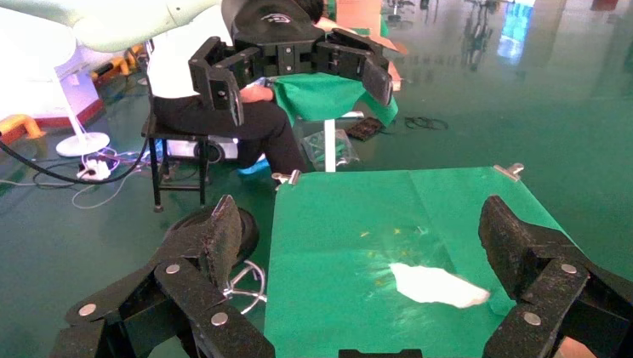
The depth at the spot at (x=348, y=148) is 254.6 cm.
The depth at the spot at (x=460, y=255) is 69.6 cm.
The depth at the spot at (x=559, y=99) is 300.5 cm.
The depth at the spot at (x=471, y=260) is 68.2 cm.
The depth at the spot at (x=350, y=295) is 63.1 cm.
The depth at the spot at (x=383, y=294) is 62.8 cm.
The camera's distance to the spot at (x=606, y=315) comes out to 8.7 cm.
